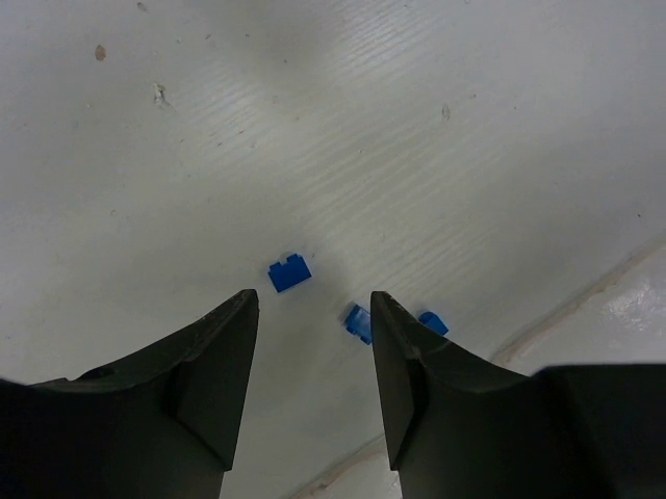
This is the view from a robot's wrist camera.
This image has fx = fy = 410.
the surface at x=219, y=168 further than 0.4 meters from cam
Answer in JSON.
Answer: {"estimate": false}
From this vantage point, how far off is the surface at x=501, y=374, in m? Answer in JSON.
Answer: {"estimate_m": 0.075}
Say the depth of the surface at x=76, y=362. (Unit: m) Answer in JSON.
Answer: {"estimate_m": 0.165}
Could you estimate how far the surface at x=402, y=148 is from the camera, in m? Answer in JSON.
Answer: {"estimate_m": 0.178}
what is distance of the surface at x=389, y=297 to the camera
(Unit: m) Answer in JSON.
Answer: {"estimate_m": 0.134}
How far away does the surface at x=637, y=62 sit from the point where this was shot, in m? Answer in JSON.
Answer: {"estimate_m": 0.192}
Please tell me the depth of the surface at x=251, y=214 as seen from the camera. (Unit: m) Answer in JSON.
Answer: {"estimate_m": 0.171}
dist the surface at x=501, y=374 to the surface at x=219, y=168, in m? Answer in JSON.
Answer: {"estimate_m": 0.134}
